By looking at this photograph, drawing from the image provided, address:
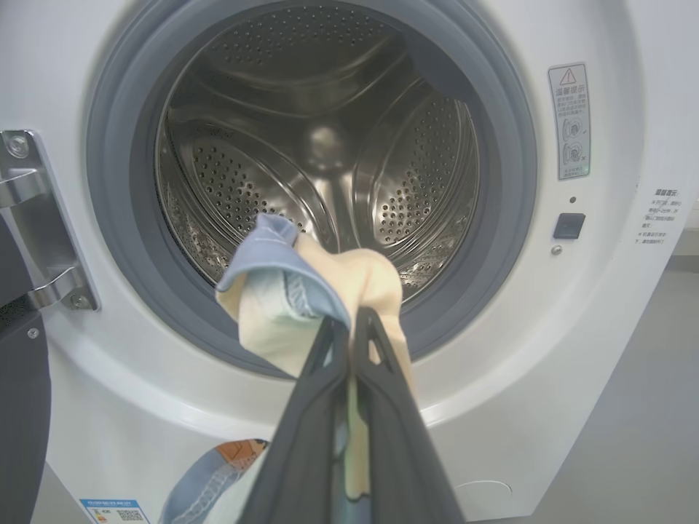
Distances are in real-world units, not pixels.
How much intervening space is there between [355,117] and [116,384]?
445 mm

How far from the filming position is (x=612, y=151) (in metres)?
0.259

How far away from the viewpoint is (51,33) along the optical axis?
0.730ft

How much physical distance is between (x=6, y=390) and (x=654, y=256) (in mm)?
494

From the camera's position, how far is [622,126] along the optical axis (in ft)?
0.810

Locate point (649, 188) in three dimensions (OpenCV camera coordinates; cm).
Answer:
(22.9, -5.6, 26.1)

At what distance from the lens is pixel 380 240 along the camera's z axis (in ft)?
2.101

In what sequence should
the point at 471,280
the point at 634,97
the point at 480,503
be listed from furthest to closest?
the point at 480,503, the point at 471,280, the point at 634,97

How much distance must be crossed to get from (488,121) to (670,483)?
0.691m

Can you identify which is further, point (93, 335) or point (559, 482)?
point (559, 482)

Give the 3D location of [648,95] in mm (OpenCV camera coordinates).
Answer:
(203, -113, 228)

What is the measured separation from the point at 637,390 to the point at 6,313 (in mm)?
989

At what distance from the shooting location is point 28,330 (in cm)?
24.9

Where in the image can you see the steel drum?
(325,145)

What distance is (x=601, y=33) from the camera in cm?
21.6

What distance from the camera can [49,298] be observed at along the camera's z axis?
10.36 inches

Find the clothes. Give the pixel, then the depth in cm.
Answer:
(281, 291), 10.2 cm

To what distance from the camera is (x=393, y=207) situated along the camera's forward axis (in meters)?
0.628

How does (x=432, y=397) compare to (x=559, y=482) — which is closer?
(x=432, y=397)
